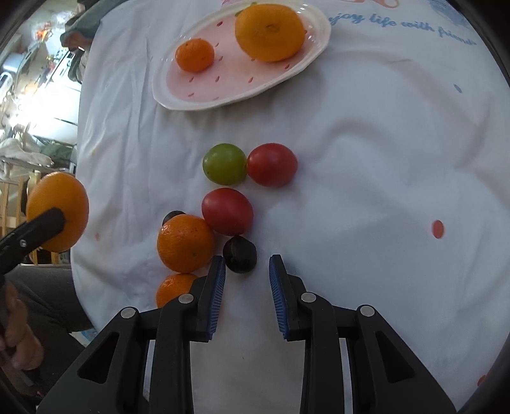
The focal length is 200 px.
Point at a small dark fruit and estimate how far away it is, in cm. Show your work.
Location: (239, 252)
Edge pixels: (239, 235), (239, 273)
Span in the image = 273 − 235 = 38 px
Real span ≈ 2.5 cm
Depth = focal length × real span / span in the image = 200 × 2.5 / 38 = 13.2 cm
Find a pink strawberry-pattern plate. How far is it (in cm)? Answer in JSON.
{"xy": [234, 78], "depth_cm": 16.2}
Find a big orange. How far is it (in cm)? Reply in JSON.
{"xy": [185, 239], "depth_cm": 12.7}
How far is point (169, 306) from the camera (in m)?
0.07
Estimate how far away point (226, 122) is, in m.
0.15
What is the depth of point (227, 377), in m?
0.12
